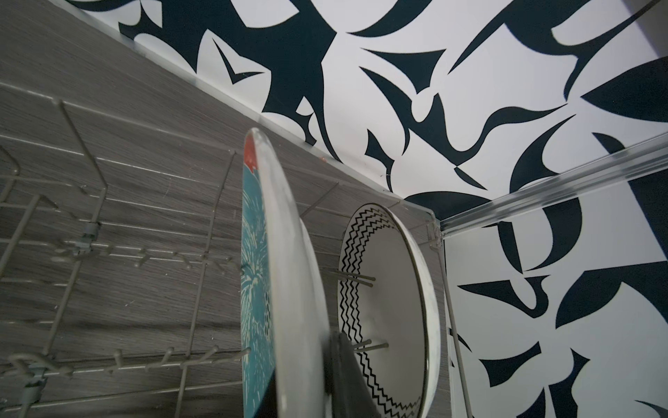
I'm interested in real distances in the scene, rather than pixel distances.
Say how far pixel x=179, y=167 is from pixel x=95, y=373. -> ~9.1 in
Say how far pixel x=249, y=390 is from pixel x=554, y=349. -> ~19.4 in
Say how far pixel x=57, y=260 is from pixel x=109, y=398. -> ~5.5 in
